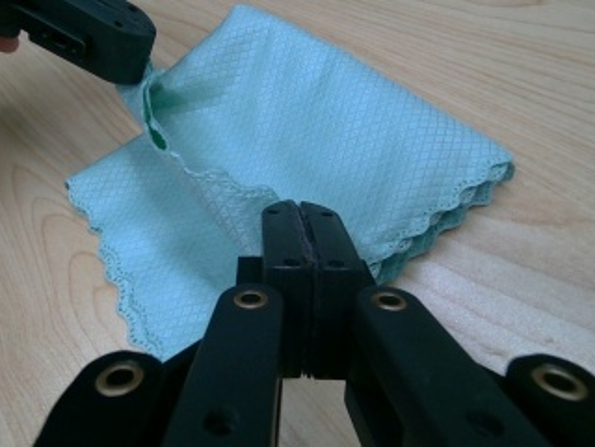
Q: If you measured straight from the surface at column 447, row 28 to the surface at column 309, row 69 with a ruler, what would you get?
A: 8.7 cm
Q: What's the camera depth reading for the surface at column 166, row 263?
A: 14.6 cm
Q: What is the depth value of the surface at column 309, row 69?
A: 14.6 cm
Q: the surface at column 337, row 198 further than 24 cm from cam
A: Nope
